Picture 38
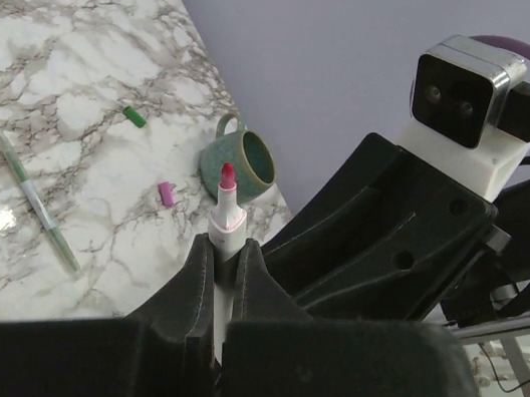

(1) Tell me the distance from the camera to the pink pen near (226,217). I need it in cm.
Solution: roughly 12.4 cm
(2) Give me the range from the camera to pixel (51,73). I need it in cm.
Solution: roughly 42.1 cm
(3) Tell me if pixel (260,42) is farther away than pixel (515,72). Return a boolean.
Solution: true
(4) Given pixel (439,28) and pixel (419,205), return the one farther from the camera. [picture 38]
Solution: pixel (439,28)
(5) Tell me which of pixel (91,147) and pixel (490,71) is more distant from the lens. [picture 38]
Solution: pixel (91,147)
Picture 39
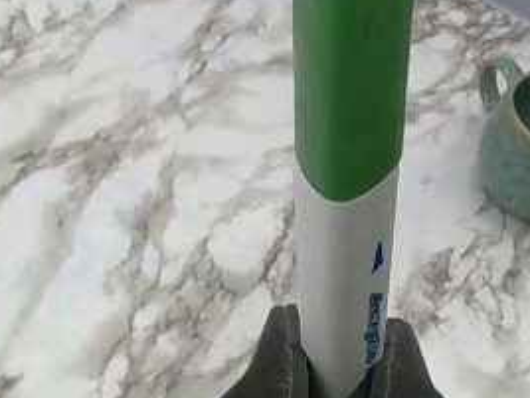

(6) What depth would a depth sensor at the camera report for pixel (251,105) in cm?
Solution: roughly 65.6 cm
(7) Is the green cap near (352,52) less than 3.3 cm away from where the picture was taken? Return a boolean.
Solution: false
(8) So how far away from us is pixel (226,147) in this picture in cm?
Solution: roughly 62.5 cm
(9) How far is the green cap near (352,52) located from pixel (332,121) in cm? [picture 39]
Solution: roughly 0.9 cm
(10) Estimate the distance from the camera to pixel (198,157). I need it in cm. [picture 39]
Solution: roughly 61.7 cm
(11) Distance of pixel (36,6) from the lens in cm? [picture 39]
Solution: roughly 71.8 cm
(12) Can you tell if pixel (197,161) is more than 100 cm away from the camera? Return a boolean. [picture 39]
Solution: false
